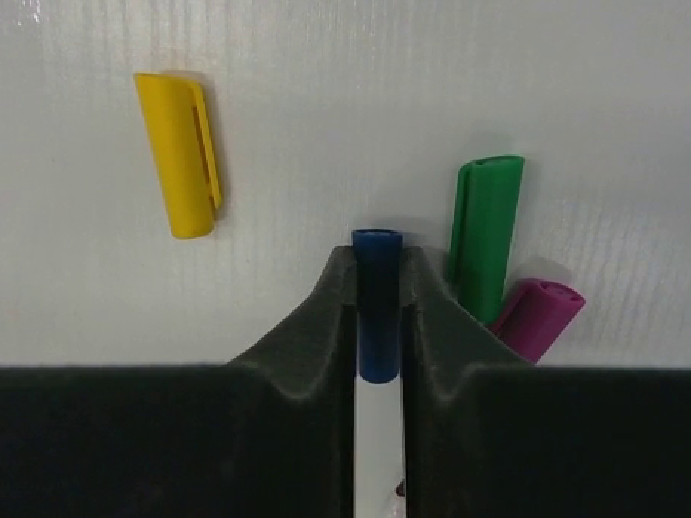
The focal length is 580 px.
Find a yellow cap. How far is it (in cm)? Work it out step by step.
Location: (172, 100)
Endpoints: (166, 76), (204, 235)
Size in pixels = √((204 − 166)² + (235 − 76)²) = 163 px
Physical size ≈ 4.0 cm
Depth = focal length × physical size ÷ size in pixels = 580 × 4.0 ÷ 163 = 14.2 cm
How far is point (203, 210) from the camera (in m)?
0.147
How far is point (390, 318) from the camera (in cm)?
9.7
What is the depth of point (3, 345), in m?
0.175
